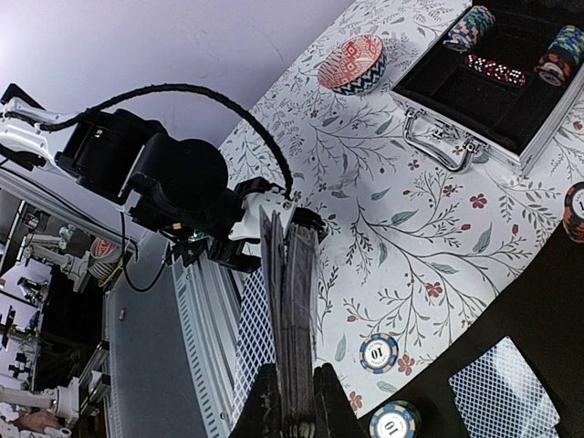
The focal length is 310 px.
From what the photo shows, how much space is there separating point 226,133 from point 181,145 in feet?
1.918

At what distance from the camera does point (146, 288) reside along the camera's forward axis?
672 millimetres

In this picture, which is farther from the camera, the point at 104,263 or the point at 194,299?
the point at 104,263

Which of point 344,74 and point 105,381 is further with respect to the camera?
point 105,381

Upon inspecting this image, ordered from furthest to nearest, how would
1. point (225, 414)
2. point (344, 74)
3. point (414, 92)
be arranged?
point (344, 74) > point (225, 414) > point (414, 92)

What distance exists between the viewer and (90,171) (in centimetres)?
23.7

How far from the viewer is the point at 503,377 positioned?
181mm

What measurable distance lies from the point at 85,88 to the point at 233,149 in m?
0.399

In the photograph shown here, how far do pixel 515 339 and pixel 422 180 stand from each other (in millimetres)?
193

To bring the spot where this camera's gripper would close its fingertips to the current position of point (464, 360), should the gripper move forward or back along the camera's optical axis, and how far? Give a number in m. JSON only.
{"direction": "forward", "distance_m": 0.117}

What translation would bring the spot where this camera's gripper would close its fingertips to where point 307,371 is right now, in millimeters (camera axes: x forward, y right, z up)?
(-12, 3, 9)

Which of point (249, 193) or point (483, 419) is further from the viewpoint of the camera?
point (249, 193)

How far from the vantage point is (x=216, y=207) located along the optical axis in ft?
0.979

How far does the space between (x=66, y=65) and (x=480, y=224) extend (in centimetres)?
83.1

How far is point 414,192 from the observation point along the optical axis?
1.050 feet

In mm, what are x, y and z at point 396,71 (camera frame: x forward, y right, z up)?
(420, 156, 222)

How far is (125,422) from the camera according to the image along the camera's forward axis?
516mm

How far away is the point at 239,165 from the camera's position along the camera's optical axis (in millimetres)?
610

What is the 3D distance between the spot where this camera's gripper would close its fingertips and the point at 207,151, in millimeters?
187

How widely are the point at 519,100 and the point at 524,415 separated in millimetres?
292

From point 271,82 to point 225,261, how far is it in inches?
22.83

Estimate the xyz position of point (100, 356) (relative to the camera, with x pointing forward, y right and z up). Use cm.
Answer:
(71.1, -55.1, -39.6)

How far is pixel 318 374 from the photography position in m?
0.079

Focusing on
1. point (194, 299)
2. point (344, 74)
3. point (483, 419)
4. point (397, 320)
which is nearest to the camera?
point (483, 419)

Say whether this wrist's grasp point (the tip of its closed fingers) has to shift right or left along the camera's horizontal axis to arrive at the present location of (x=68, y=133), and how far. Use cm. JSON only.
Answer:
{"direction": "left", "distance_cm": 22.5}

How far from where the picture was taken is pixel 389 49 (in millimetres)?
457

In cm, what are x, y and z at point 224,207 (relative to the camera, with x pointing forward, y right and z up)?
(30.8, -6.9, 1.0)
